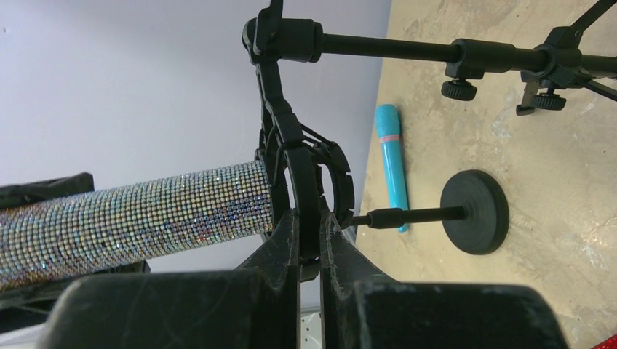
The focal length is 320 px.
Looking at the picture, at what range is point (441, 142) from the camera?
0.476 meters

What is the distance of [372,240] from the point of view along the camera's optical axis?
0.735 metres

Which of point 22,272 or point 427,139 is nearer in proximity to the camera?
point 22,272

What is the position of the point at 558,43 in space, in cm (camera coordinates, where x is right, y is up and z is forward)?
(16.3, 9.0, 20.8)

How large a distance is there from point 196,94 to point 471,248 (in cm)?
57.9

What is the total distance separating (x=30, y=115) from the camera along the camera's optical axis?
23.90 inches

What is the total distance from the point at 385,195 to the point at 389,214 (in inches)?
11.60

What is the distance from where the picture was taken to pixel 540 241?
12.70 inches

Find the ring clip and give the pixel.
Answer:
(300,163)

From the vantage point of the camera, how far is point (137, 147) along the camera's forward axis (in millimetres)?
677

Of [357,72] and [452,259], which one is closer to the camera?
[452,259]

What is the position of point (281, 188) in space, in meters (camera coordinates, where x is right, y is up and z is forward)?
(-0.015, -0.005, 0.147)

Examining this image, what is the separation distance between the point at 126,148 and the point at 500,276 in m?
0.718

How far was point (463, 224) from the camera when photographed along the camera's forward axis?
410mm

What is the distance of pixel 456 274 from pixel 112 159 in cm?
70.2

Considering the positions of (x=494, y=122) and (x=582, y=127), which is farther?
(x=494, y=122)

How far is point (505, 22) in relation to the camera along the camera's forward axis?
0.355 meters

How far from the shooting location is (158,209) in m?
0.141
